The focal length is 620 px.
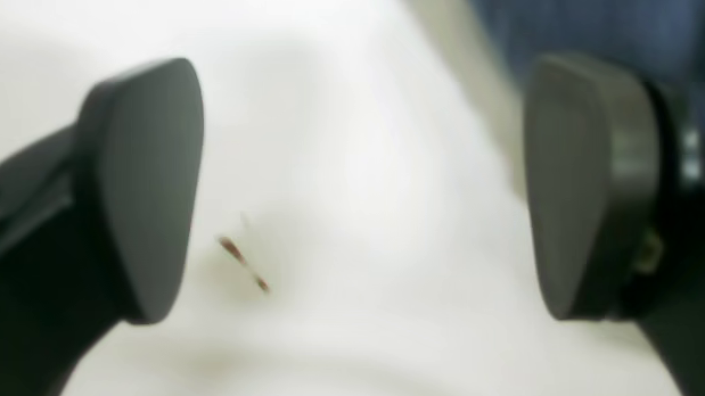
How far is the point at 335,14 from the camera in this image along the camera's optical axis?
0.621 ft

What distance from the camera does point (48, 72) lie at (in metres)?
0.21

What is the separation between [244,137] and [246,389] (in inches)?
3.57

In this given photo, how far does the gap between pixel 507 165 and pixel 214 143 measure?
3.76 inches

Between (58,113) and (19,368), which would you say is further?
(58,113)

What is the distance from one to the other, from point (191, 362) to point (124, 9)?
4.86 inches

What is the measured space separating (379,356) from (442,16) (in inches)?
4.59

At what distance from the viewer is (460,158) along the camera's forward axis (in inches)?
7.78

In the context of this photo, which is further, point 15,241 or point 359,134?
point 359,134

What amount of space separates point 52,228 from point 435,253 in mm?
145

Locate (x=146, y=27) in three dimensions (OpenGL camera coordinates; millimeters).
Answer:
(-66, 55, -198)

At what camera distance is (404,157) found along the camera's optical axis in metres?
0.20

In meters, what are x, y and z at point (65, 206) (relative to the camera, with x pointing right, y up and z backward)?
(-0.036, -0.001, -0.080)

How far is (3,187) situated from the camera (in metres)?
0.08

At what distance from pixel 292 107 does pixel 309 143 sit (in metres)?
0.01

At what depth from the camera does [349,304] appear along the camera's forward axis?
215 millimetres

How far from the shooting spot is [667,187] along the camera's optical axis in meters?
0.08

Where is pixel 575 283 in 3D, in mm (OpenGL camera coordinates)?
(32, -12, -88)

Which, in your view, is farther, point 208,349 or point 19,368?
point 208,349

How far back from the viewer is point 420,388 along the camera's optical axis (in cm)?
22.1

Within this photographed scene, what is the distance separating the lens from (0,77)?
210 mm
